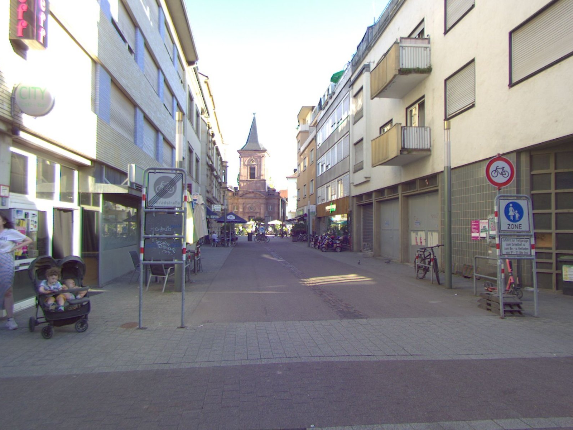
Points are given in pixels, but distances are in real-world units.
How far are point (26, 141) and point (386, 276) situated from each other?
33.4ft

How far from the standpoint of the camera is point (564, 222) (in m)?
9.22

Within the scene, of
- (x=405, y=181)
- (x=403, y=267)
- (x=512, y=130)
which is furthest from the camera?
(x=405, y=181)

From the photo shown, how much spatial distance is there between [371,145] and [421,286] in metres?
8.54

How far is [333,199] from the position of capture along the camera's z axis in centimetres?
2873

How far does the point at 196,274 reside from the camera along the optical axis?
11191 millimetres

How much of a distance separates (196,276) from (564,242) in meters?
10.2

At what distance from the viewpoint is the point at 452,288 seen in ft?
29.8

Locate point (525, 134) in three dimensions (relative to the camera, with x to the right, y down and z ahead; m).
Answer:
(6.20, -2.00, 9.30)

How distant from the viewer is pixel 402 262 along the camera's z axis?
15.9 meters

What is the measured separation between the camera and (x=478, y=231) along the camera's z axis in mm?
11201

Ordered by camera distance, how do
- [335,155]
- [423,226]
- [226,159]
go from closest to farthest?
1. [423,226]
2. [335,155]
3. [226,159]

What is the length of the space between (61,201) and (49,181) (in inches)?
44.9

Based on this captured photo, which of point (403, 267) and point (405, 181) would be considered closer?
point (403, 267)

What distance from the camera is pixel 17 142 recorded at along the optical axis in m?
6.69

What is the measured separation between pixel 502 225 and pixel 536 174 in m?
4.15

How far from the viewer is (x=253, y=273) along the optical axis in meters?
11.9

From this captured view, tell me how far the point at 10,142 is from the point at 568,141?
12648 mm

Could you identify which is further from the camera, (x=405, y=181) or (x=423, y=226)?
(x=405, y=181)

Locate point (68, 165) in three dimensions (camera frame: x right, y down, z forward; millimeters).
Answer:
(-5706, -1245, 9118)

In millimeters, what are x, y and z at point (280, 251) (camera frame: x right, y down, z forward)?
(-356, 2313, 23205)

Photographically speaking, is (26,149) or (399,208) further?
(399,208)

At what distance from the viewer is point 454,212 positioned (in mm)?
12540
